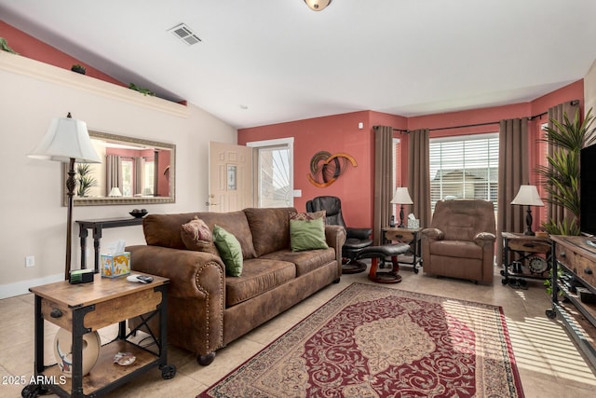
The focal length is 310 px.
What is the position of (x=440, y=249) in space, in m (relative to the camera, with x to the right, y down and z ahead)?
(1.79, 0.63, 3.89)

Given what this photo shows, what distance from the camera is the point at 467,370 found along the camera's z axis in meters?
1.89

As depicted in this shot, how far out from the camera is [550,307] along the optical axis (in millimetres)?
2990

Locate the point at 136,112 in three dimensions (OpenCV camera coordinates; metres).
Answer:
(-2.34, -1.26, 4.48)

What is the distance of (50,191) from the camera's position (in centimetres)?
367

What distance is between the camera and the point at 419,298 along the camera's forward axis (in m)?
3.19

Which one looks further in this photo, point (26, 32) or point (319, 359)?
point (26, 32)

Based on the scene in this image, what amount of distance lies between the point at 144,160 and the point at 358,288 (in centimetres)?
352

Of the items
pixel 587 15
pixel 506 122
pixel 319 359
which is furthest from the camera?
pixel 506 122

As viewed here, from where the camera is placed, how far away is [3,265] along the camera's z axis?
3316mm

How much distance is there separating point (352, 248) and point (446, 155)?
2486 millimetres

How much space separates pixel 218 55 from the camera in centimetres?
374

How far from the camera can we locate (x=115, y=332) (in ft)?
8.09

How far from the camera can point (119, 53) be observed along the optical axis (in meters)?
3.96

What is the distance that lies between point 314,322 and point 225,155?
3801mm

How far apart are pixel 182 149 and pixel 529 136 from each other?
208 inches

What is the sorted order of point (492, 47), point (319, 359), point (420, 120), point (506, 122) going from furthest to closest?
1. point (420, 120)
2. point (506, 122)
3. point (492, 47)
4. point (319, 359)

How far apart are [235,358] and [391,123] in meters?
4.43

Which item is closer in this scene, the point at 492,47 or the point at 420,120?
the point at 492,47

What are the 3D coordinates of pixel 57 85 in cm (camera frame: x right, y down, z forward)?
(-288, -136, 370)

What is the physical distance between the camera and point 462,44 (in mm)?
3119

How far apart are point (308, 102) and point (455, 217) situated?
2.74m
